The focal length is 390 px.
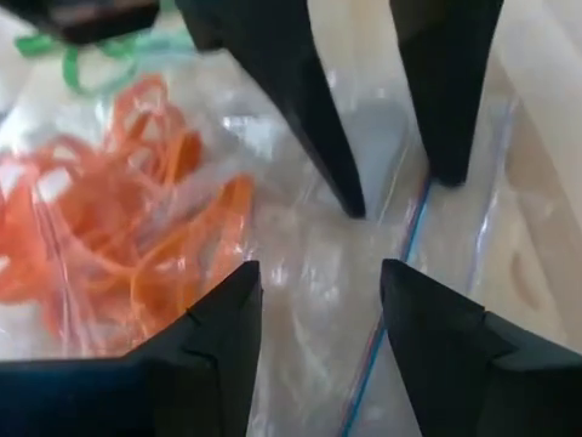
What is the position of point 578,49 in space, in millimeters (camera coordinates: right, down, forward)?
(119, -70, 161)

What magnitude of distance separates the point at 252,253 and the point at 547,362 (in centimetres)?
8.8

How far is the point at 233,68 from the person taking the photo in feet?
0.616

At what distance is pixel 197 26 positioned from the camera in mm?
102

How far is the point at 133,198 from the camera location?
14.4cm

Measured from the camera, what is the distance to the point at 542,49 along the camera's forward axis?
0.540 feet

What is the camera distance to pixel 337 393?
4.11 inches

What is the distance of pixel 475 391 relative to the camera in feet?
0.213

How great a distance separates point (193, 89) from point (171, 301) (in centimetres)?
10.4

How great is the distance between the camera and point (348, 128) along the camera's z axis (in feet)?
0.516

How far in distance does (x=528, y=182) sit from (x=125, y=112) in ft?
0.531

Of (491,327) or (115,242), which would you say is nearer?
(491,327)

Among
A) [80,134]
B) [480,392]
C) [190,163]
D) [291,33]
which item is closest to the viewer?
[480,392]

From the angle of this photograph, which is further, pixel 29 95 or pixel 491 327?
pixel 29 95

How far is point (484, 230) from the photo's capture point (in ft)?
0.406

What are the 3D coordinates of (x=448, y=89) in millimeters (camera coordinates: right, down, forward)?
(48, -39, 119)
